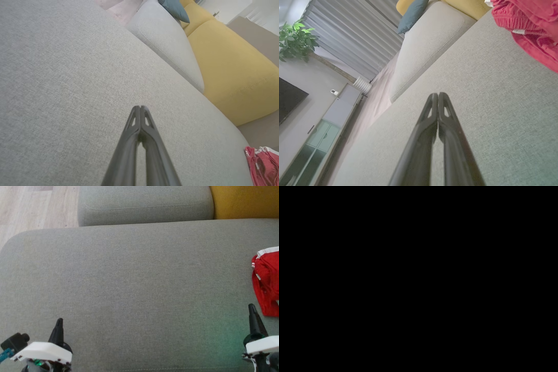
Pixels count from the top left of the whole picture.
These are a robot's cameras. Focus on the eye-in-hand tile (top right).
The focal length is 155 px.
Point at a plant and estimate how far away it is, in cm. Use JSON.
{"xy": [295, 40], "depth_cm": 284.3}
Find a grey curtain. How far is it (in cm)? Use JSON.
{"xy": [361, 16], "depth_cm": 346.2}
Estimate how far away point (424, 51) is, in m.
0.714
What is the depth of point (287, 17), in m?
3.216
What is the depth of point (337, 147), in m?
2.544
